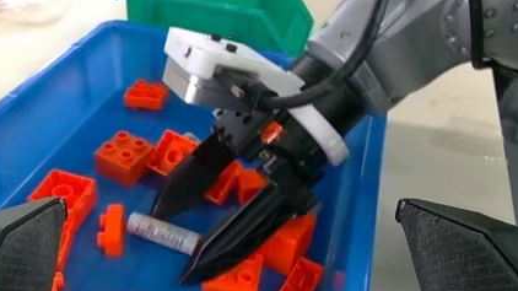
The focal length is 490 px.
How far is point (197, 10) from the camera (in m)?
0.400
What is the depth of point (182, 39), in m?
0.228
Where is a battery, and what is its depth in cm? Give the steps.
Location: (141, 225)
Endpoints: (127, 221), (196, 245)
Size in the image = sqrt((196 - 127)^2 + (245 - 221)^2) = 73 px
Actual size: about 4.2 cm
Depth = focal length * actual size / size in the image = 490 * 4.2 / 73 = 28.2 cm
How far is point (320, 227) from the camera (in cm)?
29.4
